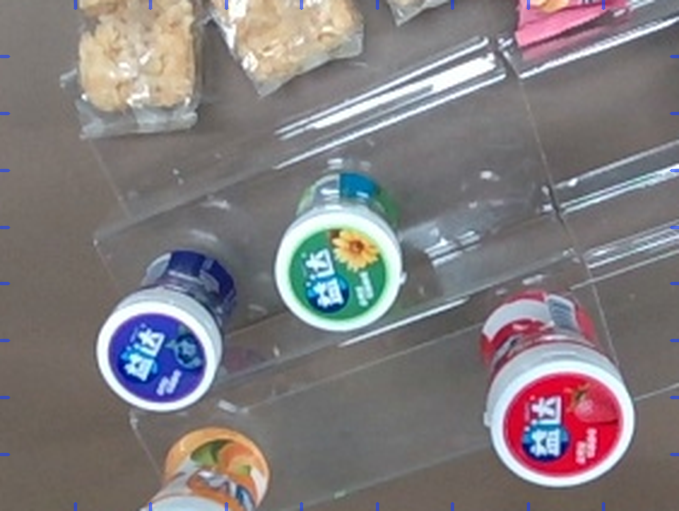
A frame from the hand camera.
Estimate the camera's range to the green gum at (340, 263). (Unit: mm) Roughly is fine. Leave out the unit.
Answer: 406
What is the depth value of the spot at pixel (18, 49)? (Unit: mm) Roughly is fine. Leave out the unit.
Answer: 555
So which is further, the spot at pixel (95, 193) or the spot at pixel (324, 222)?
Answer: spot at pixel (95, 193)
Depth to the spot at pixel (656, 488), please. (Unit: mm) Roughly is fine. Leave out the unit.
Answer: 618
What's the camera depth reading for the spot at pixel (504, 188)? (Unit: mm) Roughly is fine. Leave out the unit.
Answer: 561
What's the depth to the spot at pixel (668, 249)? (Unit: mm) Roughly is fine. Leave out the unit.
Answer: 567
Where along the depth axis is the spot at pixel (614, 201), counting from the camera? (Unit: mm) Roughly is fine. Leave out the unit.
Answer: 561
